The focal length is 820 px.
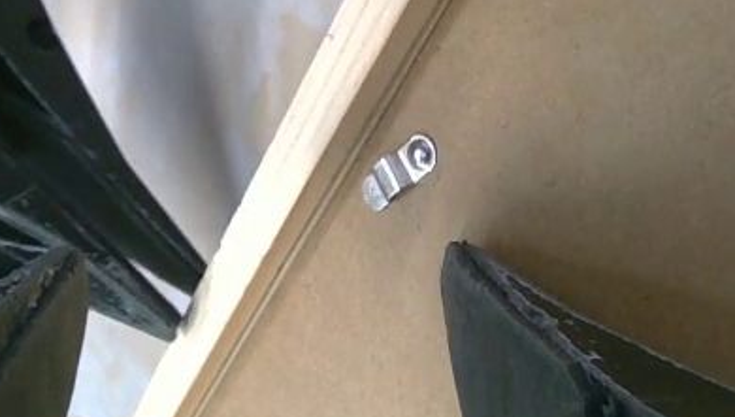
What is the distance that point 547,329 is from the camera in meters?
0.106

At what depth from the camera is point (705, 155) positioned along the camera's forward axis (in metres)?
0.128

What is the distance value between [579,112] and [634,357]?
54 mm

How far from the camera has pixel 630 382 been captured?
0.090 metres

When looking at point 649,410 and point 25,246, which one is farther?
point 25,246

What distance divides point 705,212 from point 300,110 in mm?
82

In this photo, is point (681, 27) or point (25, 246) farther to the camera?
point (25, 246)

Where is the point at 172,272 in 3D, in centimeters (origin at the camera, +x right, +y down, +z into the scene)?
(-5.1, 1.7, 21.0)

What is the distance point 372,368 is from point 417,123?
0.185 ft

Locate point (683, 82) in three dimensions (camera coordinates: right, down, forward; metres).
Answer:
(0.048, -0.020, 0.129)

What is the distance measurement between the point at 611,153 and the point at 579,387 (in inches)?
2.32

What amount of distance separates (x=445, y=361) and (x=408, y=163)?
4.0 centimetres

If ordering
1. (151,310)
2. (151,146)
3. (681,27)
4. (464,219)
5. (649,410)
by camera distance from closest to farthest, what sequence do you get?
1. (649,410)
2. (681,27)
3. (464,219)
4. (151,310)
5. (151,146)

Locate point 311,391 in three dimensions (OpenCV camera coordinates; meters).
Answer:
(-0.014, 0.044, 0.200)

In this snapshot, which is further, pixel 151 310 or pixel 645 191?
pixel 151 310

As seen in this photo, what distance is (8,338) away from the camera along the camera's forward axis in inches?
4.06

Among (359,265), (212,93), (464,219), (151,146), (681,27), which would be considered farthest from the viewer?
(151,146)

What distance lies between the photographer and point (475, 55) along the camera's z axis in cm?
15.2

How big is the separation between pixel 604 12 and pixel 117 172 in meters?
0.123

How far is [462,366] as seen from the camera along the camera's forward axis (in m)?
0.142

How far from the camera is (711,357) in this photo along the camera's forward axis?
0.129 meters

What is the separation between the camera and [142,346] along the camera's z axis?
0.925 ft

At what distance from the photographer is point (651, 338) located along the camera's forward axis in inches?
5.37
